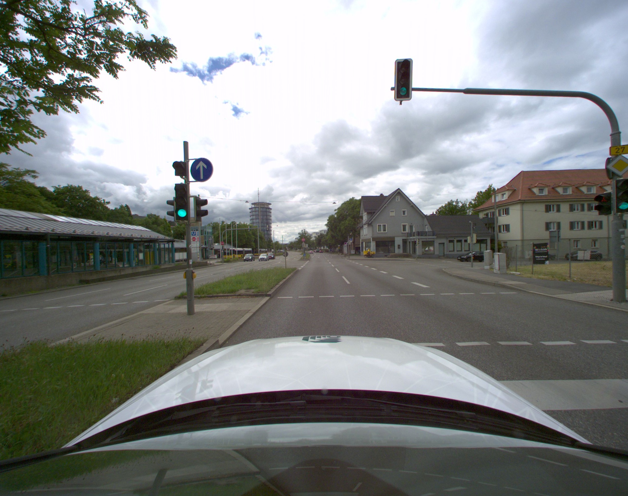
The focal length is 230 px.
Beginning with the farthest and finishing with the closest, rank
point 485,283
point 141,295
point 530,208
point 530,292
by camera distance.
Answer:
point 530,208 > point 485,283 > point 141,295 > point 530,292

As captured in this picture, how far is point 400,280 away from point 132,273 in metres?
20.2

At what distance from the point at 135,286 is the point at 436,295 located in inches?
584

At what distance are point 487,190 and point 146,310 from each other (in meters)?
63.2

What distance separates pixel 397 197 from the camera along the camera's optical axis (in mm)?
41766

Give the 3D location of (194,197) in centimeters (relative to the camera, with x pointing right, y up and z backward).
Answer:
(-301, 118, -571)

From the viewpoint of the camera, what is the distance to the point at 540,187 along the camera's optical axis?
3803 centimetres

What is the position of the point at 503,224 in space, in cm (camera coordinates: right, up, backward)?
(3250, 383, -4131)

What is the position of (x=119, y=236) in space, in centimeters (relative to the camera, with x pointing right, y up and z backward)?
(-1620, 86, -1910)

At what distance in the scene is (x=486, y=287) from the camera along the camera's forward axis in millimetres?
9218

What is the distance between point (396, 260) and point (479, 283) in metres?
22.3

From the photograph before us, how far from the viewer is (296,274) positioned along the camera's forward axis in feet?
49.5

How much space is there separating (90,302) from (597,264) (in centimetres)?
2553

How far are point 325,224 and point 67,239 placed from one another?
49900 mm

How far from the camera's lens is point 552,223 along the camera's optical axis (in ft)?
124

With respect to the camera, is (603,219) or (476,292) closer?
(476,292)

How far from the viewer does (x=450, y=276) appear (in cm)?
1306

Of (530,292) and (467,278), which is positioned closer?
(530,292)

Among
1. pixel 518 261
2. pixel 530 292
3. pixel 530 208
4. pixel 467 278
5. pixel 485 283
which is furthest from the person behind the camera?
pixel 530 208

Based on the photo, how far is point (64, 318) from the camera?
6.06 meters

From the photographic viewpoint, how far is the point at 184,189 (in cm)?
569

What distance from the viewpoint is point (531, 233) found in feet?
123

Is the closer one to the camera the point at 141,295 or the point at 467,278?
the point at 141,295
